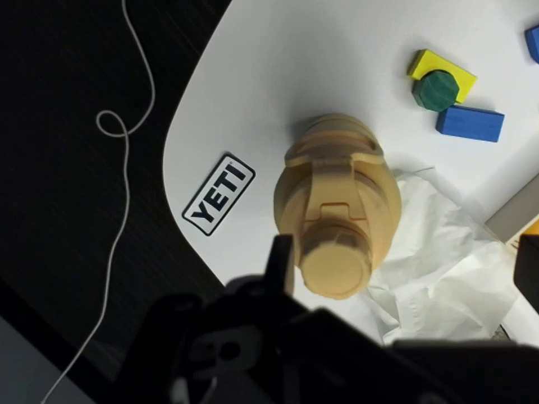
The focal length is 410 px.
The width across the blue block near (464, 122) works out to 3 cm.
The YETI sticker is approximately 4 cm in width.
The overall length of the blue block near (464, 122) works out to 6 cm.
Comparing how far the YETI sticker and the green block near (436, 88) are from the camera, the farther is the YETI sticker.
